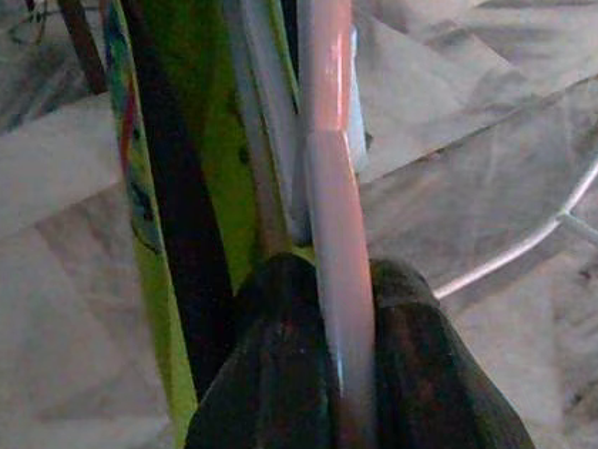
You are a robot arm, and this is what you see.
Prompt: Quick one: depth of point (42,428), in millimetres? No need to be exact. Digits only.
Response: 804

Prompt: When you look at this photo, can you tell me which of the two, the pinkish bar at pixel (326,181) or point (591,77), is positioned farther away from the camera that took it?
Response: point (591,77)

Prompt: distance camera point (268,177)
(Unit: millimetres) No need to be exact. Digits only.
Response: 109

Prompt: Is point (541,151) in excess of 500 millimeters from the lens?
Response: Yes

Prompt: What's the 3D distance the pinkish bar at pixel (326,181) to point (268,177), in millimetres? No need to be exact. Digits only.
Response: 35

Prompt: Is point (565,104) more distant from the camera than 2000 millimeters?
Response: No

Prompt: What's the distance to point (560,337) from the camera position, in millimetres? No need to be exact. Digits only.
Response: 866

